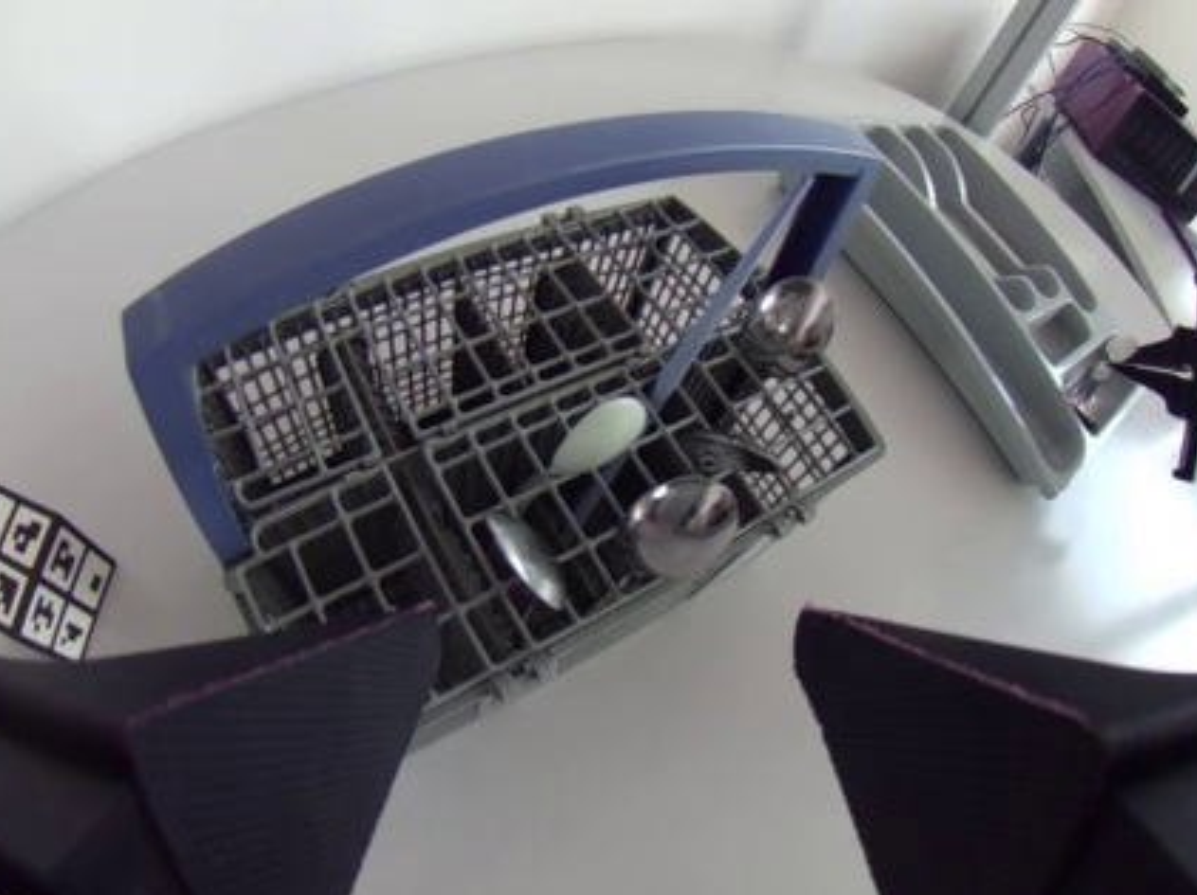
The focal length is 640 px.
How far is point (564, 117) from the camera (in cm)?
49.0
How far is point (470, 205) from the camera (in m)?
0.109
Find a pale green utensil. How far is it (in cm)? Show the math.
Location: (598, 436)
Edge pixels: (559, 478), (640, 398)
Apparent size = sqrt((640 - 559)^2 + (478 - 398)^2) = 114 px
Actual size: about 3.0 cm
Depth = focal length * actual size / apparent size = 640 * 3.0 / 114 = 16.8 cm
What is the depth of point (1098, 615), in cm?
37.1
